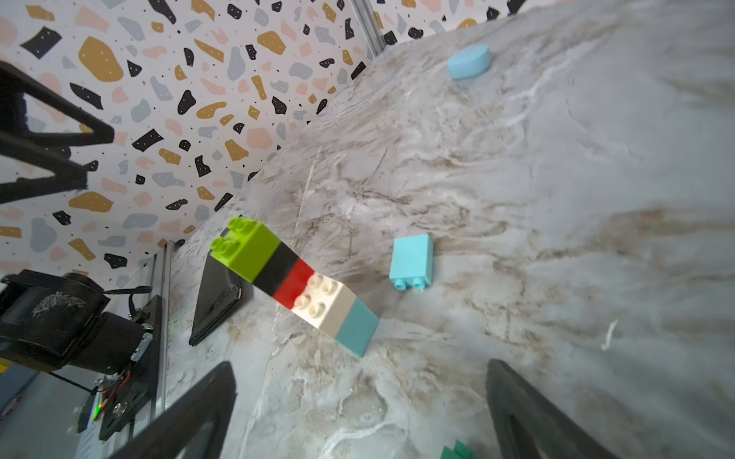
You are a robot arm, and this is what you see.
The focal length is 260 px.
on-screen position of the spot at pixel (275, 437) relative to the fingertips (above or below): below
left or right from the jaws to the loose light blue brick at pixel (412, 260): right
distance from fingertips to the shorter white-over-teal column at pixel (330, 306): 7.9 cm
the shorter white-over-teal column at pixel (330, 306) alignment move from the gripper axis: left: 2.2 cm; down: 3.2 cm
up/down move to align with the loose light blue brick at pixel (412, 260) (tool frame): down: 2.9 cm
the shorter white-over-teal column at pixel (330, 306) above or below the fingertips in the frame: above
